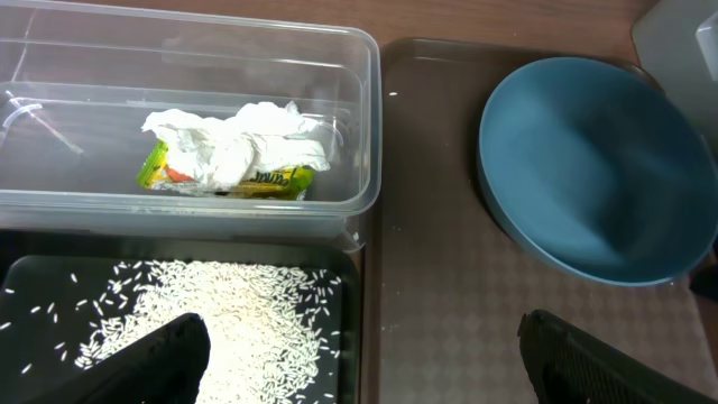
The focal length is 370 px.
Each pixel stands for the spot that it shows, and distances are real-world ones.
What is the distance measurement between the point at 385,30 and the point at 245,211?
0.265 meters

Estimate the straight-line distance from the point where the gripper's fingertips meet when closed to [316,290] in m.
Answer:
0.191

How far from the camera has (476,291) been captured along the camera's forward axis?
0.963 ft

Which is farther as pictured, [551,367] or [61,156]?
[61,156]

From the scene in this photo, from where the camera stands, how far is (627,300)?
0.303 meters

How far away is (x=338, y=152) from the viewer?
0.311 meters

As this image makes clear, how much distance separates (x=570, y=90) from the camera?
343 millimetres

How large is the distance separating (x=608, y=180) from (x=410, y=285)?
219mm

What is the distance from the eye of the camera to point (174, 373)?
3.15 inches

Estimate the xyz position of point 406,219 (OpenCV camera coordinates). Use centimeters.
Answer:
(3.8, 1.4, 30.8)

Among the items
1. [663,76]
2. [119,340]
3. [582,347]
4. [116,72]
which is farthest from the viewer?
[663,76]

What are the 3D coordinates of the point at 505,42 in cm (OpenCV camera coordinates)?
(15.6, -17.4, 39.3)

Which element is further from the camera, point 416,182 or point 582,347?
point 416,182

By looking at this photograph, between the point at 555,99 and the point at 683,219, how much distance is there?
0.478ft

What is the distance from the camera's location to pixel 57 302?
260mm

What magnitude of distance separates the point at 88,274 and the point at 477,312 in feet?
0.976

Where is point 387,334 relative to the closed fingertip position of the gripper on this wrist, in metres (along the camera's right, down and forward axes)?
(0.020, 0.066, 0.178)

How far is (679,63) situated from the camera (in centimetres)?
35.8

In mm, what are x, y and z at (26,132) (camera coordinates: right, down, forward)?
(-281, -58, 302)

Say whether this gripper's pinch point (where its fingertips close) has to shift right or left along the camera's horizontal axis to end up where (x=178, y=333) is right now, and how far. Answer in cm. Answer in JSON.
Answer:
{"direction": "left", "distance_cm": 4.1}

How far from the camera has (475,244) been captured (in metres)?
0.307

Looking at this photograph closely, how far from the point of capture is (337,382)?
0.260m

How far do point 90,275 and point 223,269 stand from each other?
0.318 ft

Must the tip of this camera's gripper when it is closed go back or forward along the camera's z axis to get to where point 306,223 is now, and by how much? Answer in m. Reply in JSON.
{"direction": "forward", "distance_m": 0.149}

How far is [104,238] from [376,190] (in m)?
0.203

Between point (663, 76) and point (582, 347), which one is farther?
point (663, 76)

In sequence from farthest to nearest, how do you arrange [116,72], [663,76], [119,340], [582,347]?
[663,76]
[116,72]
[119,340]
[582,347]
